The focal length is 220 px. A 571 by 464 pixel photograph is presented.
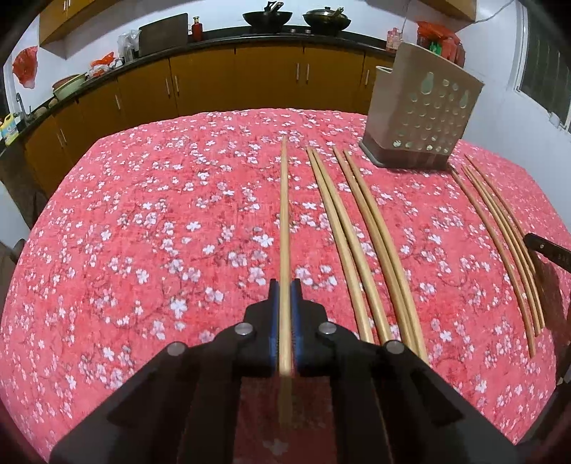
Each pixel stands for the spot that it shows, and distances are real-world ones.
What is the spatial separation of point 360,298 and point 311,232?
60 millimetres

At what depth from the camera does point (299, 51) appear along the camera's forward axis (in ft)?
3.003

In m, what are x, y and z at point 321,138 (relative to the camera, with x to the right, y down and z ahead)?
(0.046, -0.118, 0.254)

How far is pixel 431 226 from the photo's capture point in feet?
0.552

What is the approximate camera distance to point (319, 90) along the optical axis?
1119 millimetres

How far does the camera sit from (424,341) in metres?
0.107

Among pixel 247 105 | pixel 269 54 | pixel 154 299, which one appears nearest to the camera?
pixel 154 299

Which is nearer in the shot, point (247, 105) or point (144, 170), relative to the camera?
point (144, 170)

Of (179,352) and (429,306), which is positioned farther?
(429,306)

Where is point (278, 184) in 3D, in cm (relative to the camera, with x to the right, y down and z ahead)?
(-0.5, -4.3, 19.3)

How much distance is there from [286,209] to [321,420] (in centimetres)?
14.4

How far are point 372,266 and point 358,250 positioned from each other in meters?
0.015

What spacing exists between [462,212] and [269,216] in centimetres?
21.1

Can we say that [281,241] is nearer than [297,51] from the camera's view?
Yes

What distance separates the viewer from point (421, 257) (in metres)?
0.148

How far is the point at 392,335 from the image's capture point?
112mm

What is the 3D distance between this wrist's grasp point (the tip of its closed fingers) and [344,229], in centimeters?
6.7

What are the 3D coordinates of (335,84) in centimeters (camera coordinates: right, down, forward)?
(31.3, -90.5, 108.9)

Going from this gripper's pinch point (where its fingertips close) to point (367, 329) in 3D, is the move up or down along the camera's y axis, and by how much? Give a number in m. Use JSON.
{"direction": "down", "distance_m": 0.021}

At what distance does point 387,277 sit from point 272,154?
0.167 metres

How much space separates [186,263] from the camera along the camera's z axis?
13.8cm

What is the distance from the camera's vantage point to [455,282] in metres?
0.133

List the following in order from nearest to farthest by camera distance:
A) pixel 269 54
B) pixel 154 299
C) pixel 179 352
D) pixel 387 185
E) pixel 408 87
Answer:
pixel 179 352 < pixel 154 299 < pixel 408 87 < pixel 387 185 < pixel 269 54

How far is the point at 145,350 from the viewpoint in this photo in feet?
0.321

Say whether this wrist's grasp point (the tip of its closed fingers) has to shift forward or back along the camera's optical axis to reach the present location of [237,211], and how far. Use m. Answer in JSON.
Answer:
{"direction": "forward", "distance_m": 0.039}

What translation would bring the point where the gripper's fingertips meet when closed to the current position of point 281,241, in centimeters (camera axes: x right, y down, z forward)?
(-0.2, -2.9, 1.6)

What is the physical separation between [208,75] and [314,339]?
4.432 feet
